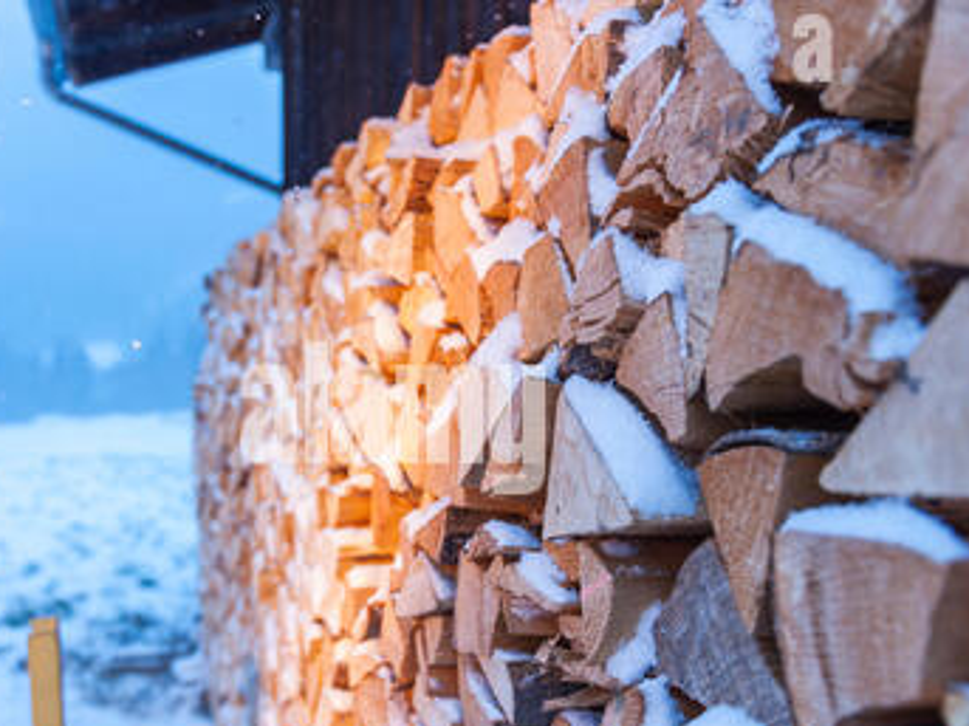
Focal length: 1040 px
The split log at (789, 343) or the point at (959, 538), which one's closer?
The point at (959, 538).
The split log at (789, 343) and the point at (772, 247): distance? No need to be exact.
0.08 meters.
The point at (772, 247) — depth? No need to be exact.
0.83 meters.
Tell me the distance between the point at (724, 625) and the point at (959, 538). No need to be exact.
0.27 meters.
